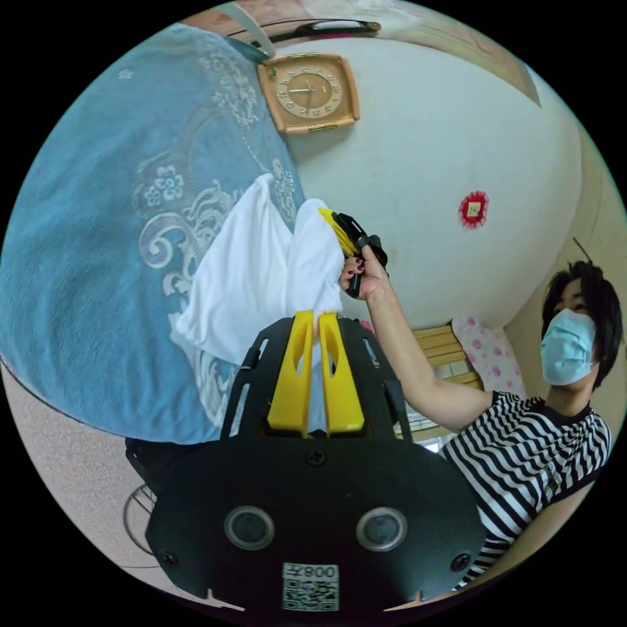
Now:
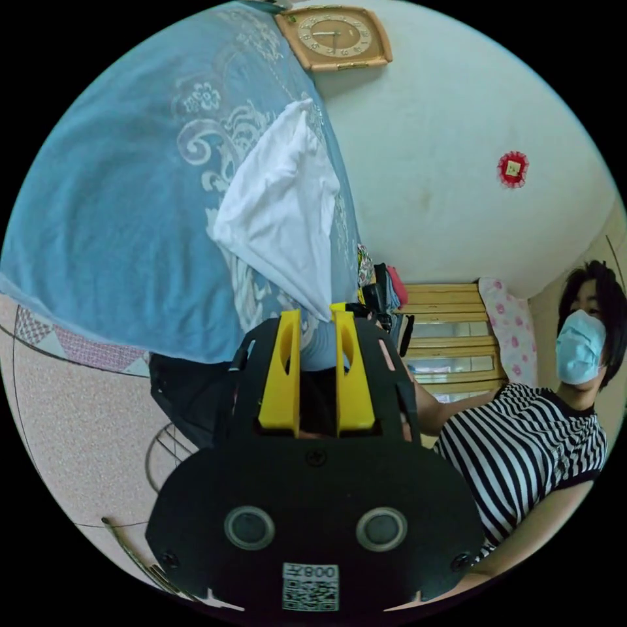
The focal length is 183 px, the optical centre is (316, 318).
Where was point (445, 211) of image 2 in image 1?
[412, 264]
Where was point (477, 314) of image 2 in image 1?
[455, 354]
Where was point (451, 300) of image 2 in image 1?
[427, 345]
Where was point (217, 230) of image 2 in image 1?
[181, 331]
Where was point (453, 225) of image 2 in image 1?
[420, 275]
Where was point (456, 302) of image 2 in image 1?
[432, 346]
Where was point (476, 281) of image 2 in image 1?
[449, 323]
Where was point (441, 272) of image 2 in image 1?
[413, 320]
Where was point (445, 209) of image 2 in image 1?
[411, 261]
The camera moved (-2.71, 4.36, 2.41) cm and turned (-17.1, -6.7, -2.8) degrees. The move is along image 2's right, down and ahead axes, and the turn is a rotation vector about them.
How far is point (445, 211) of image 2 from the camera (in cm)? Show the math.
Same point in image 1: (412, 264)
Lens distortion: too large to triangulate
Depth ≈ 112.2 cm
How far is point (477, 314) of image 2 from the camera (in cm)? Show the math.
Same point in image 1: (455, 354)
Lens distortion: too large to triangulate
Depth ≈ 184.5 cm
